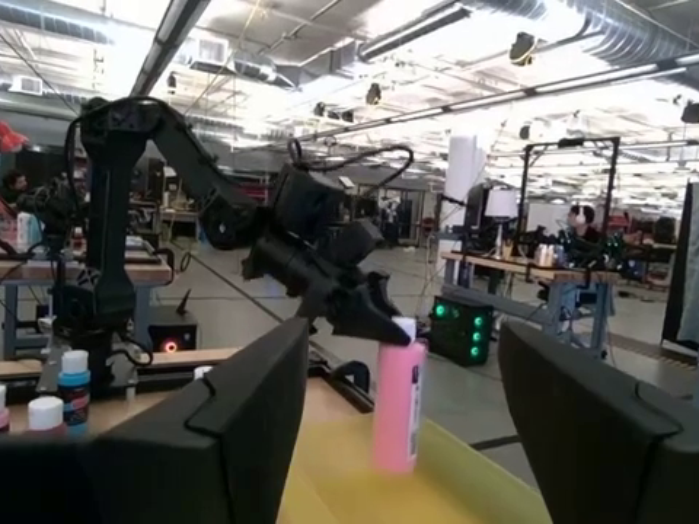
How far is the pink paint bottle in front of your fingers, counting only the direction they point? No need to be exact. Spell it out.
three hundred twenty-one millimetres

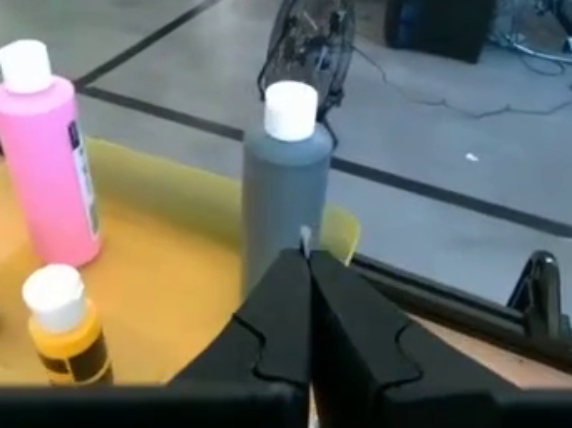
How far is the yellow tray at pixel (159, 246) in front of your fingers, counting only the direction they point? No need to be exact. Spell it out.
two hundred seventy-nine millimetres

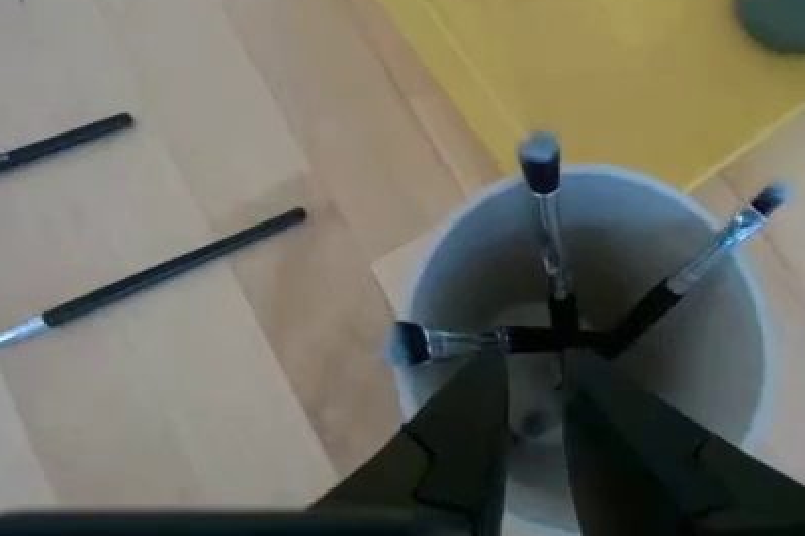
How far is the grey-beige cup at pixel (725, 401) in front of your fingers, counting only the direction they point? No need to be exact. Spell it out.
thirty-one millimetres

